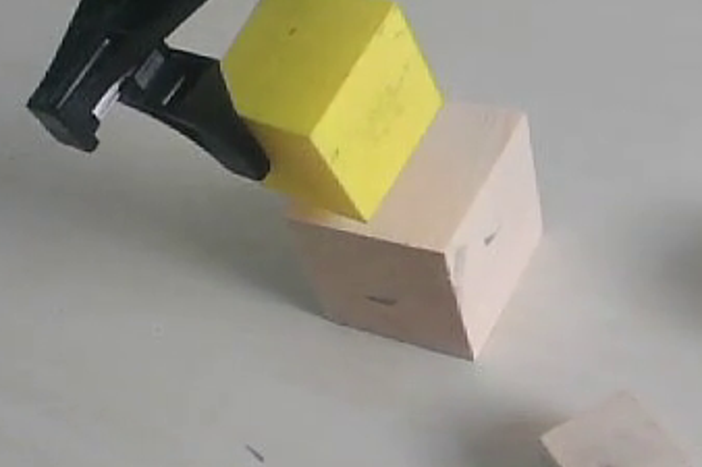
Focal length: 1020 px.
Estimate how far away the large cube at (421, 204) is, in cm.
46.6
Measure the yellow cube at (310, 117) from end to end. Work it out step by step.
Actual span ≈ 9.0 cm
Edges: (268, 185), (384, 1)
Span in the image = √((384 - 268)² + (185 - 1)²) = 218 px
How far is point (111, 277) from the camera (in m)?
0.59
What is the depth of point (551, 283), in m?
0.48
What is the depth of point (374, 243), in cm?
43.3
